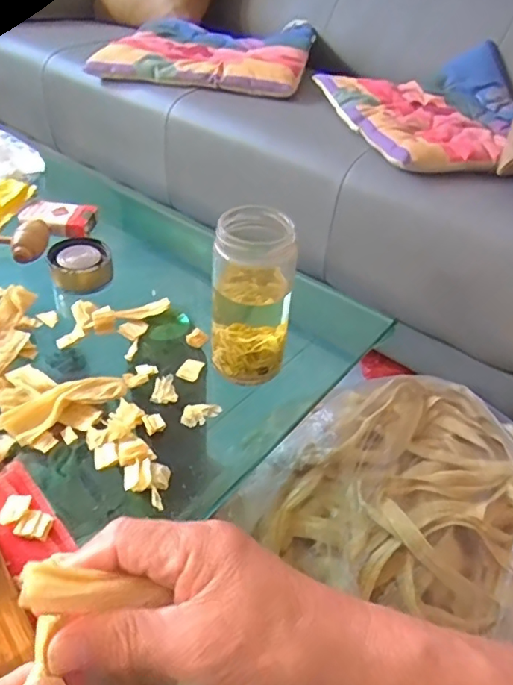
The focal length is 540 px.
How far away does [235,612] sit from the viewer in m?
0.228

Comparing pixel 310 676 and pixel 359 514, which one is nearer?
pixel 310 676

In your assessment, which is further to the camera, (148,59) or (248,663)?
(148,59)

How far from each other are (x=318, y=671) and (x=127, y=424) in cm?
26.5

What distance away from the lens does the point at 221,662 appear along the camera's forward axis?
0.732 ft

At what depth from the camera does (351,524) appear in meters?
0.681

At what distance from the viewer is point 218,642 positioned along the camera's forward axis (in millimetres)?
224

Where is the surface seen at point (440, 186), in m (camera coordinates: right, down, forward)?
(0.271, -0.230, 0.789)

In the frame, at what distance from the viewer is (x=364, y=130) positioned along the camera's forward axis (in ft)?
3.020

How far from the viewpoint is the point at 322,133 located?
3.198 feet

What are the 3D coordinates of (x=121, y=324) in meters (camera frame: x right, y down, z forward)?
(-0.138, -0.018, 0.546)

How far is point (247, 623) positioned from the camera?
0.744ft

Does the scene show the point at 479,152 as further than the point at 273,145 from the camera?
No

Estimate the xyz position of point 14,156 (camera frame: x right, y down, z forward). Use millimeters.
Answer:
(-344, -265, 761)

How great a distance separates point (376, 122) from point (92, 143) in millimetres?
699

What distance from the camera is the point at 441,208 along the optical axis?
0.791 m

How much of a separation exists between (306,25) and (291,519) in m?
1.144

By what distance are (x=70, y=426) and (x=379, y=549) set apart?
40.9cm

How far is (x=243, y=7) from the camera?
4.566 feet

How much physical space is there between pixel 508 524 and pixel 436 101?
2.631 ft

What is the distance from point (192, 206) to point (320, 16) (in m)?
0.591

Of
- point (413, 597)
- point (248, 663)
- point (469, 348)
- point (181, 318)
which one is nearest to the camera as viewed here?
point (248, 663)

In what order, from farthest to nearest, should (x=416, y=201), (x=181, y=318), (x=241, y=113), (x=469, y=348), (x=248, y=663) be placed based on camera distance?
(x=241, y=113), (x=469, y=348), (x=416, y=201), (x=181, y=318), (x=248, y=663)
